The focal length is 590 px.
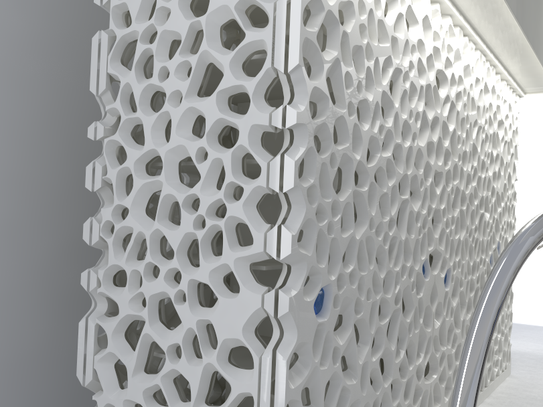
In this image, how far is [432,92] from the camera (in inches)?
157

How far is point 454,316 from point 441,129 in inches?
60.9

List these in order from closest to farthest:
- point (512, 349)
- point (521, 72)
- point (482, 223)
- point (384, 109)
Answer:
point (384, 109), point (482, 223), point (521, 72), point (512, 349)

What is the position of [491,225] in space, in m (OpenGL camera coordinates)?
(2.07, -0.21, -5.62)

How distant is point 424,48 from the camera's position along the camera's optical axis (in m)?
3.85

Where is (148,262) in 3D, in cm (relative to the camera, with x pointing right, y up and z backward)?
(-59, -29, -284)

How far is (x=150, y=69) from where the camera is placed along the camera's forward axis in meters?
3.04

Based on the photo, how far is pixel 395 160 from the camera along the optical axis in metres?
3.55

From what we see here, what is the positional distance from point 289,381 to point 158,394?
772mm

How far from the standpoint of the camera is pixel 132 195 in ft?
9.57

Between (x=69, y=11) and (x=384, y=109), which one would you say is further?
(x=69, y=11)

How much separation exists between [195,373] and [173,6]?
1715 millimetres

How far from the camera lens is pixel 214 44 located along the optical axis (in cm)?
273

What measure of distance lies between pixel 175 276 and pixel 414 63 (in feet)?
6.50

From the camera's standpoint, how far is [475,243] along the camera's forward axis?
5.21 meters

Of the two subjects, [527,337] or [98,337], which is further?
[527,337]

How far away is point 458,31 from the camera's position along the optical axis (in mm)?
4521

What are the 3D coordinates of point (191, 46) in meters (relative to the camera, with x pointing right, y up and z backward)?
(-0.38, 0.74, -2.83)

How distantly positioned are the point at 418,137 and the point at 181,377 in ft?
6.91

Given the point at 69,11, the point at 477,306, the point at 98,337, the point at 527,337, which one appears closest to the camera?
the point at 477,306

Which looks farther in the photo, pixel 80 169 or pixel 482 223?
pixel 482 223

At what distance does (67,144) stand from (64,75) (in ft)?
1.58

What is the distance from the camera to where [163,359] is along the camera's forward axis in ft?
11.8
